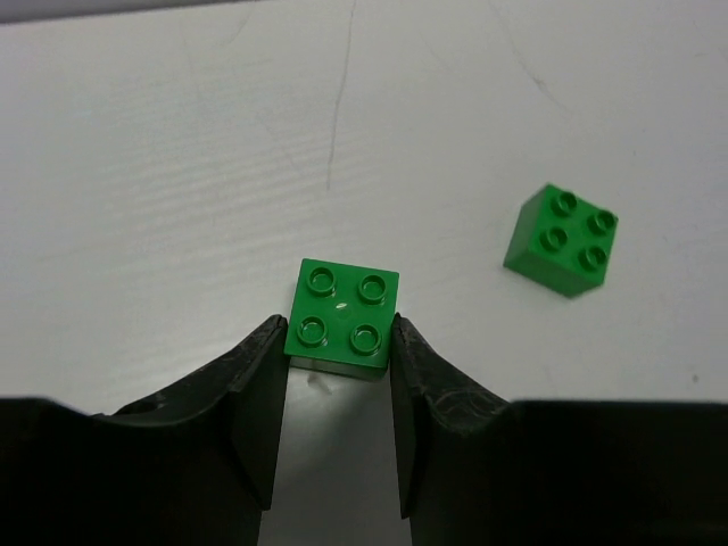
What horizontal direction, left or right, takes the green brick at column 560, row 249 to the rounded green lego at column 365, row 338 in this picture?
Left
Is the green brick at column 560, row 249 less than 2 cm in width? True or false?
False
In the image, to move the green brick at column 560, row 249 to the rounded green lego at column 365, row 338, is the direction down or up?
Down
